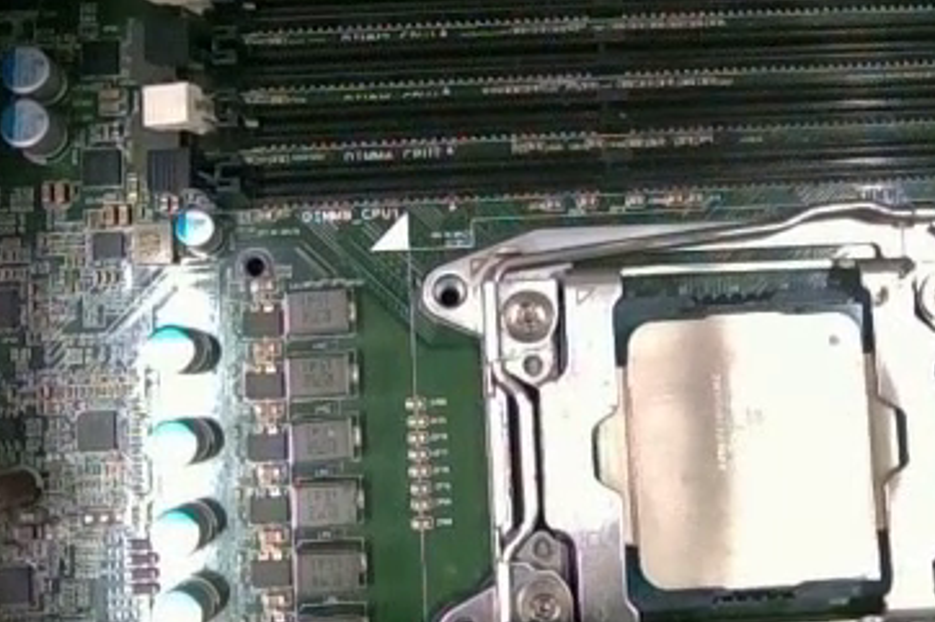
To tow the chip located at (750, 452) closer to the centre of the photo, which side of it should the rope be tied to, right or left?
Left
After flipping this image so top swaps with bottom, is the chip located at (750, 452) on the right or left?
Right
